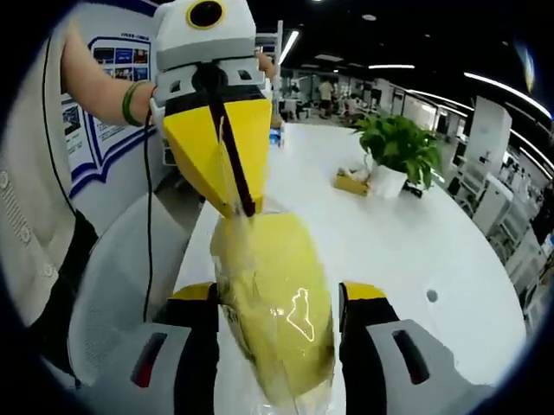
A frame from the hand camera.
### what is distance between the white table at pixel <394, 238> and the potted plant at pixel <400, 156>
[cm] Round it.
27 centimetres

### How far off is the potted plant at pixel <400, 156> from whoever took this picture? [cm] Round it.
49 centimetres

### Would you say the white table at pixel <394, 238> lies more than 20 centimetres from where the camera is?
yes

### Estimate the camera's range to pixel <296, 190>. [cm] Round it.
65 centimetres

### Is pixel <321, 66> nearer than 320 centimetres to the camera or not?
no

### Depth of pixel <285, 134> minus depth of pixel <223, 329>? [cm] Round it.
102 centimetres

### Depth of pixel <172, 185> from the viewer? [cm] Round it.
224 centimetres

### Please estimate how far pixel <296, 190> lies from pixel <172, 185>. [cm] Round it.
222 centimetres

